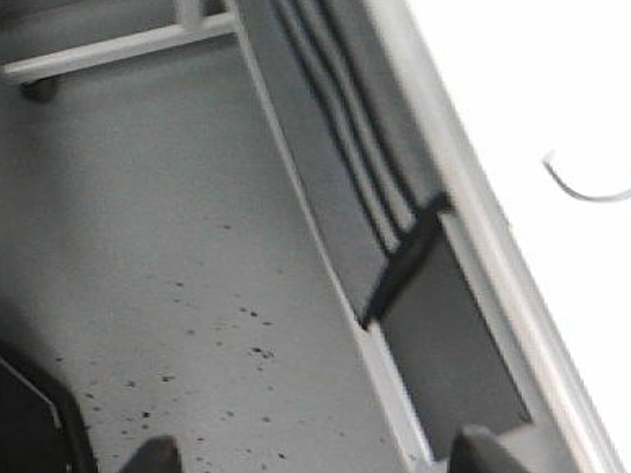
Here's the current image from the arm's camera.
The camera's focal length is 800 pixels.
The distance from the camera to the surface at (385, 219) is 55 cm.
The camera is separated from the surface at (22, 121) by 125 cm.
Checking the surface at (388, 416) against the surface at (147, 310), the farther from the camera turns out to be the surface at (147, 310).
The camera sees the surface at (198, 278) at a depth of 117 cm.
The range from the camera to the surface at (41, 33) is 131 cm.
